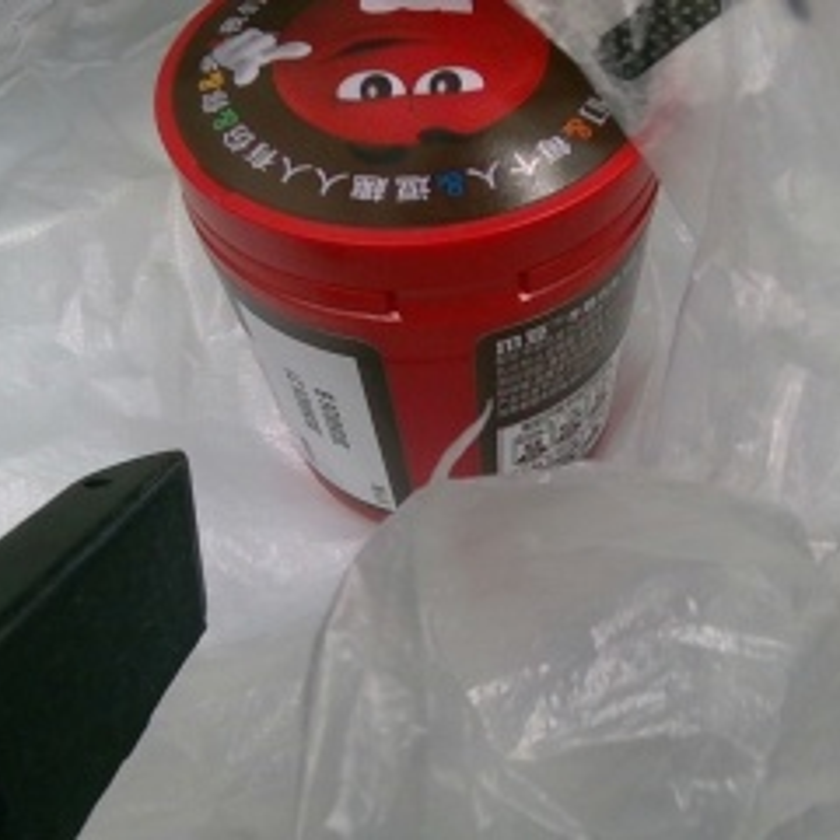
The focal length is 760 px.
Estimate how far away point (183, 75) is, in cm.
9.5
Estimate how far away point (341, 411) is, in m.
0.109
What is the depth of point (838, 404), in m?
0.147
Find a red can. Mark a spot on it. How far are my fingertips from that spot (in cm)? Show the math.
Where the fingertips would meet: at (548, 464), depth ≈ 11.2 cm
Red can: at (421, 180), depth ≈ 8.3 cm
Forward = object depth − fingertip depth = 8.3 − 11.2 = -2.9 cm
Right of the fingertips ≈ -1.6 cm
Down from the fingertips ≈ -3.3 cm
Straight-line distance = √(forward² + right² + down²) = √((-2.9)² + (-1.6)² + (-3.3)²) = 4.7 cm
